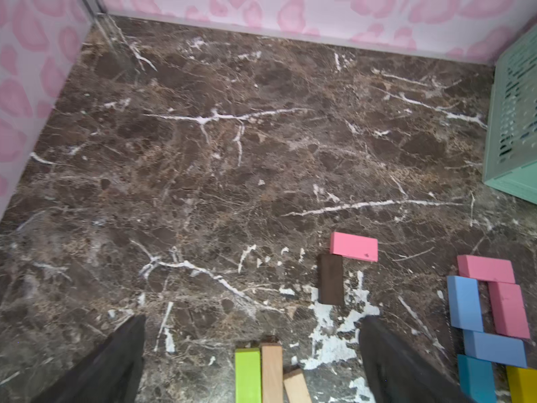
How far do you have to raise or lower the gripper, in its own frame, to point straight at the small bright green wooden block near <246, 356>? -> In the end effector frame, the vertical misalignment between the approach axis and the small bright green wooden block near <246, 356> is 7.4 inches down.
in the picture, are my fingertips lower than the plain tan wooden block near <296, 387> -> No.
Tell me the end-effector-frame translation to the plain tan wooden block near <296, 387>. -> Relative to the gripper's fingertips, the plain tan wooden block near <296, 387> is positioned 2.0 inches to the right, 8.3 inches down and 3.1 inches forward.
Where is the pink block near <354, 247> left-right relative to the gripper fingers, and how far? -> The lateral move that lines the hand up with the pink block near <354, 247> is 5.5 inches to the right.
